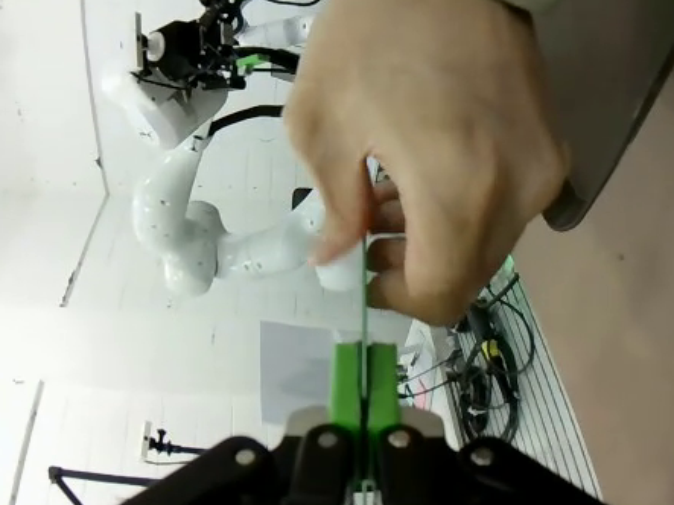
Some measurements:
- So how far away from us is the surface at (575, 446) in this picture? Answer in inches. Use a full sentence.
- The depth of the surface at (575, 446) is 31.0 in.
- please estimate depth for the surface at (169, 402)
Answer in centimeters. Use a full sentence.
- The estimated depth of the surface at (169, 402) from the camera is 277.7 cm.
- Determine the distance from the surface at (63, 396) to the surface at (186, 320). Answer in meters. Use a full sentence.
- The estimated distance from the surface at (186, 320) to the surface at (63, 396) is 0.877 m.
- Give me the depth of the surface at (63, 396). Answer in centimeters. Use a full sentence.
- The distance from the camera to the surface at (63, 396) is 266.1 cm.
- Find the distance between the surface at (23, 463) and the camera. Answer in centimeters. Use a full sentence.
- Measured from the camera, the surface at (23, 463) is 233.3 cm away.
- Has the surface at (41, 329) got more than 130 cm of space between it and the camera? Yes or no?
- yes
